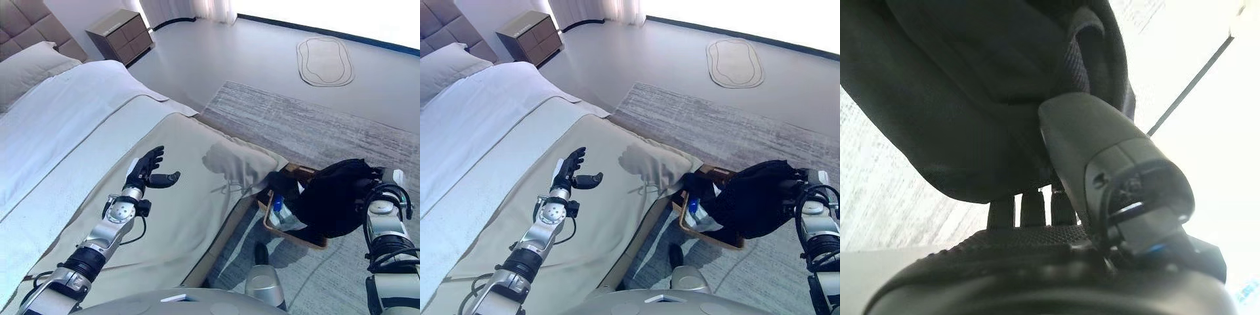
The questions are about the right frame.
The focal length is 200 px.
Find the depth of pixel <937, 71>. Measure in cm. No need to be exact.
9 centimeters

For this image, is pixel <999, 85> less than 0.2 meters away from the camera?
yes

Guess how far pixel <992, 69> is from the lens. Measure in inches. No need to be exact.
4 inches

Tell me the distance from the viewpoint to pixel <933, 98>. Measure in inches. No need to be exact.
4 inches

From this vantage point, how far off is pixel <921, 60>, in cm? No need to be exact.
9 centimeters

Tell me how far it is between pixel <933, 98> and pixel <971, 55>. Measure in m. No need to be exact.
0.03 meters

